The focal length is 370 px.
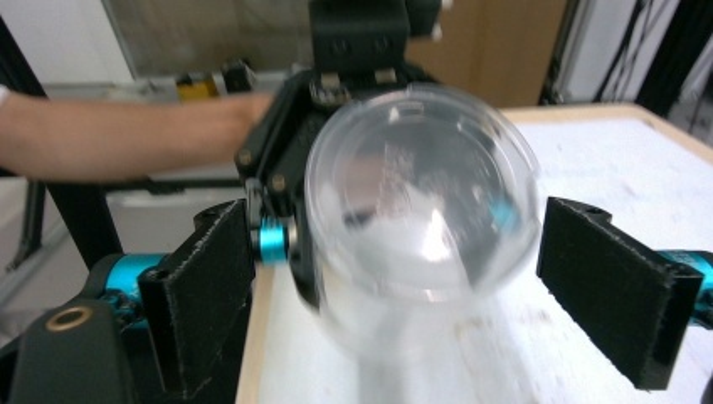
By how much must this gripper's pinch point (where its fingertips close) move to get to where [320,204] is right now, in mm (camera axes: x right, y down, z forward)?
(-20, -6, 5)

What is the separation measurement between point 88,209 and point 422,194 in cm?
50.5

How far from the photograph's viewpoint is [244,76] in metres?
2.38

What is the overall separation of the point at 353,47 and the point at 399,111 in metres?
0.06

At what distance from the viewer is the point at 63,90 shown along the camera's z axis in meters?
2.32

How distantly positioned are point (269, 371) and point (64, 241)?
148.1 centimetres

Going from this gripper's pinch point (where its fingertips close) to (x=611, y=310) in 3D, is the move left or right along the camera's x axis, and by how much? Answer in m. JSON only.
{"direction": "right", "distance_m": 0.045}

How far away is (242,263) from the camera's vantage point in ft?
0.31

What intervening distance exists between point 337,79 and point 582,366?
24.4 cm

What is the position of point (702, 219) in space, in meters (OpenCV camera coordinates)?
(0.338, 0.018, 0.355)

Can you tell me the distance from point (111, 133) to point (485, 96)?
5.769 ft

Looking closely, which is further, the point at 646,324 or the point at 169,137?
the point at 169,137

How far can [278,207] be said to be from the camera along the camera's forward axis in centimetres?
14.6

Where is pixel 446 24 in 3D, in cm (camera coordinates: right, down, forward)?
(38.6, -75.7, 155.8)

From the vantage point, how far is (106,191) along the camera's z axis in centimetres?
148.6

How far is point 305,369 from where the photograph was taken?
0.25 meters

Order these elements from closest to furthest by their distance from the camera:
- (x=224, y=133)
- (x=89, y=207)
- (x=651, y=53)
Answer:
(x=224, y=133)
(x=89, y=207)
(x=651, y=53)

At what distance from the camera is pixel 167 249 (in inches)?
49.50

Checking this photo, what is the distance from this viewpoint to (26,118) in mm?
314

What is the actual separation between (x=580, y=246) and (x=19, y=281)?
5.205 ft

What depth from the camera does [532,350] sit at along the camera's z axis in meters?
0.25

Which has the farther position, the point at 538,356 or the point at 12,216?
the point at 12,216

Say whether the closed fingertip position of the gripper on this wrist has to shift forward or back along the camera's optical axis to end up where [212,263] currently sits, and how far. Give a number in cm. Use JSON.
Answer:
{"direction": "back", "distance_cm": 3.5}

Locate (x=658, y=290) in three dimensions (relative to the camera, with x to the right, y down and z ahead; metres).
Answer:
(0.054, 0.016, 0.064)

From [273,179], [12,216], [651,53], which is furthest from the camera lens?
[12,216]

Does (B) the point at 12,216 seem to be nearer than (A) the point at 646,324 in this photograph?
No

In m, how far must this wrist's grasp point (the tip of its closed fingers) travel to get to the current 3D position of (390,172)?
0.02
